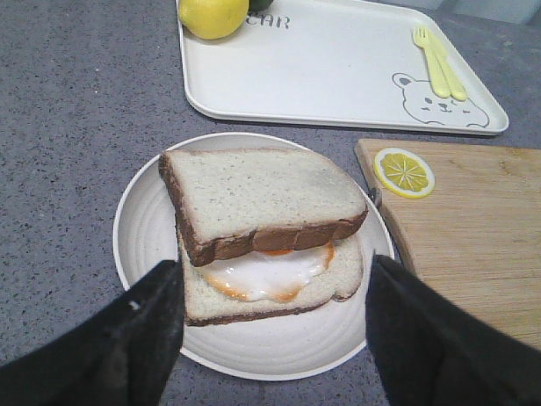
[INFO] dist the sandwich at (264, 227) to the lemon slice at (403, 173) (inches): 7
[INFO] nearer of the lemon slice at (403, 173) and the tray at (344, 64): lemon slice
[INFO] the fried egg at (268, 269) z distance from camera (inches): 11
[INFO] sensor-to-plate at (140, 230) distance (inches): 12
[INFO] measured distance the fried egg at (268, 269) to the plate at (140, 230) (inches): 4
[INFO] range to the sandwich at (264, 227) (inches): 11
